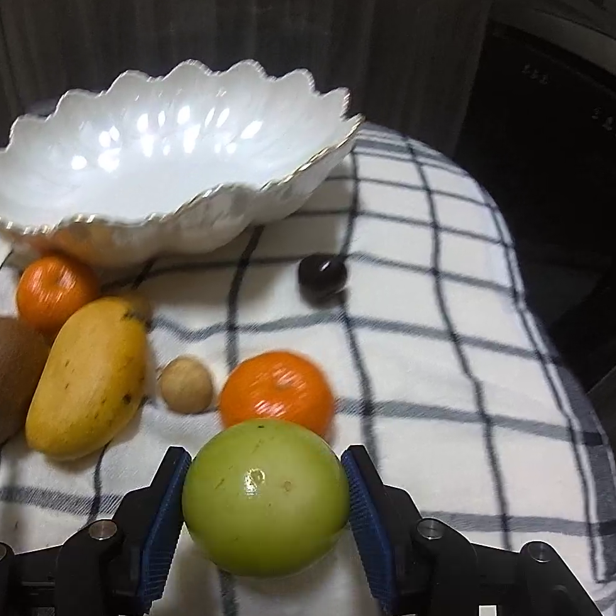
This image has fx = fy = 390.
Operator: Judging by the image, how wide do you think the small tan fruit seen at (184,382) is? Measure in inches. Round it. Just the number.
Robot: 1
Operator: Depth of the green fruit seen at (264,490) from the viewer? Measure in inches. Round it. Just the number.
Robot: 3
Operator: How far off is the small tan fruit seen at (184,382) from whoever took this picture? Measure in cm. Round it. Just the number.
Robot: 16
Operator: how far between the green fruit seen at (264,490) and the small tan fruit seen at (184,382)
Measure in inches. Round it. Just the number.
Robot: 3
